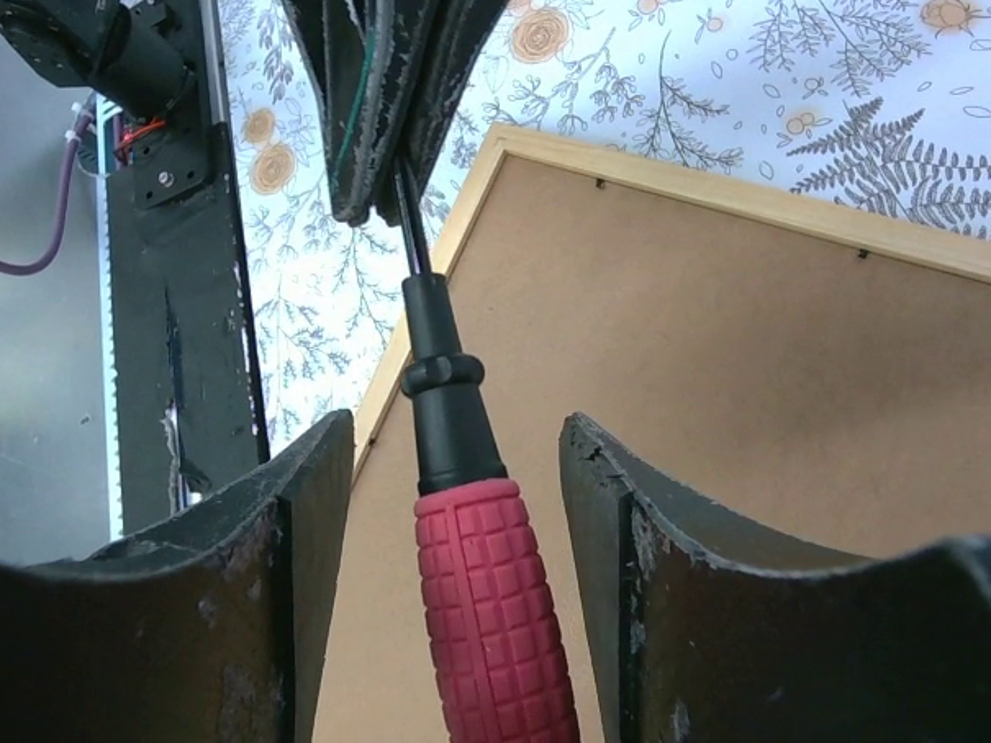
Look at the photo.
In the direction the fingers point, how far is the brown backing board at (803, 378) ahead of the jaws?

9.4 cm ahead.

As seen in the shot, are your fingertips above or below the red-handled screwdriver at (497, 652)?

In the shot, the fingertips are above the red-handled screwdriver at (497, 652).

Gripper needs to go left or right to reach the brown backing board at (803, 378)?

From what I can see, right.

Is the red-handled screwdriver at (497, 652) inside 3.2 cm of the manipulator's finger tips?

No

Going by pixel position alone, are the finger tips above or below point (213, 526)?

In the 2D image, the finger tips are above point (213, 526).

